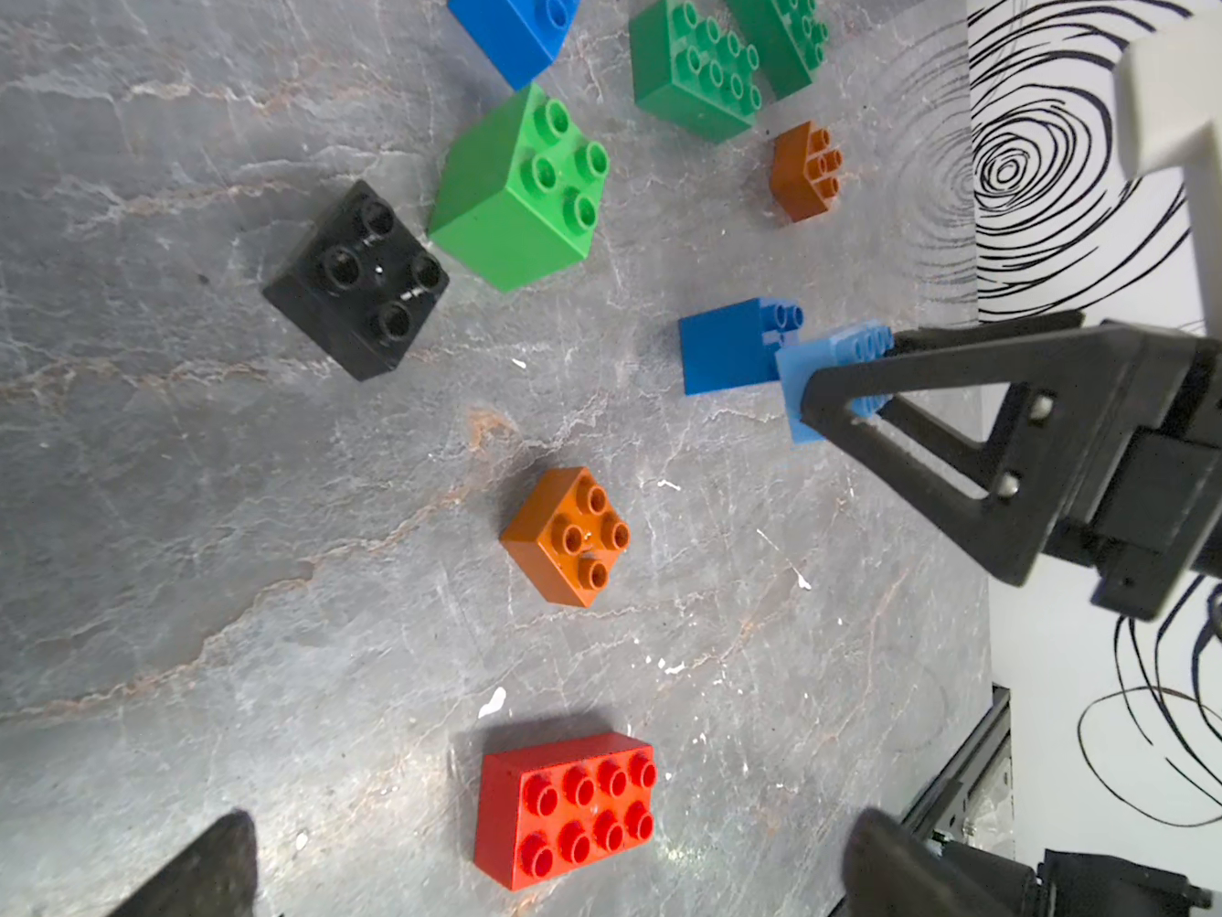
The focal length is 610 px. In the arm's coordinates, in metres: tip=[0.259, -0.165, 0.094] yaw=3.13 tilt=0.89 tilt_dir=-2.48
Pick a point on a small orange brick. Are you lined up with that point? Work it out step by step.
Small orange brick: at (567, 536)
Going straight down, the gripper lands at: (313, 711)
Gap right in the picture: about 0.073 m
Gap up in the picture: about 0.041 m
Picture right, in the arm's axes = (cos(yaw), sin(yaw)) = (cos(3.13), sin(3.13)) = (-1.000, 0.012)
Picture up, in the arm's axes = (-sin(yaw), cos(yaw)) = (-0.012, -1.000)
Move = gap right * picture right + gap up * picture up = 0.073 * (-1.000, 0.012) + 0.041 * (-0.012, -1.000) = (-0.073, -0.040) m
Goal = tip + move = (0.259, -0.165) + (-0.073, -0.040) = (0.186, -0.205) m
Length of the move = sqrt((-0.073)^2 + (-0.040)^2) = 0.083 m
Lined up (within 0.02 m)? 0.083 >= 0.02, so no
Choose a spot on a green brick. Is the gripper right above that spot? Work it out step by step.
Green brick: at (525, 177)
Going straight down, the gripper lands at: (313, 711)
Gap right in the picture: about 0.036 m
Gap up in the picture: about 0.128 m
Picture right, in the arm's axes = (cos(yaw), sin(yaw)) = (cos(3.13), sin(3.13)) = (-1.000, 0.012)
Picture up, in the arm's axes = (-sin(yaw), cos(yaw)) = (-0.012, -1.000)
Move = gap right * picture right + gap up * picture up = 0.036 * (-1.000, 0.012) + 0.128 * (-0.012, -1.000) = (-0.038, -0.128) m
Goal = tip + move = (0.259, -0.165) + (-0.038, -0.128) = (0.221, -0.293) m
Length of the move = sqrt((-0.038)^2 + (-0.128)^2) = 0.134 m
Lined up (within 0.02 m)? 0.134 >= 0.02, so no
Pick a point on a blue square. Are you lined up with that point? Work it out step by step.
Blue square: at (835, 349)
Going straight down, the gripper lands at: (313, 711)
Gap right in the picture: about 0.153 m
Gap up in the picture: about 0.101 m
Picture right, in the arm's axes = (cos(yaw), sin(yaw)) = (cos(3.13), sin(3.13)) = (-1.000, 0.012)
Picture up, in the arm's axes = (-sin(yaw), cos(yaw)) = (-0.012, -1.000)
Move = gap right * picture right + gap up * picture up = 0.153 * (-1.000, 0.012) + 0.101 * (-0.012, -1.000) = (-0.154, -0.099) m
Goal = tip + move = (0.259, -0.165) + (-0.154, -0.099) = (0.105, -0.264) m
Length of the move = sqrt((-0.154)^2 + (-0.099)^2) = 0.183 m
Lined up (within 0.02 m)? 0.183 >= 0.02, so no
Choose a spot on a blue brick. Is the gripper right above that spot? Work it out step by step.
Blue brick: at (731, 341)
Going straight down, the gripper lands at: (313, 711)
Gap right in the picture: about 0.161 m
Gap up in the picture: about 0.114 m
Picture right, in the arm's axes = (cos(yaw), sin(yaw)) = (cos(3.13), sin(3.13)) = (-1.000, 0.012)
Picture up, in the arm's axes = (-sin(yaw), cos(yaw)) = (-0.012, -1.000)
Move = gap right * picture right + gap up * picture up = 0.161 * (-1.000, 0.012) + 0.114 * (-0.012, -1.000) = (-0.162, -0.112) m
Goal = tip + move = (0.259, -0.165) + (-0.162, -0.112) = (0.097, -0.277) m
Length of the move = sqrt((-0.162)^2 + (-0.112)^2) = 0.197 m
Lined up (within 0.02 m)? 0.197 >= 0.02, so no
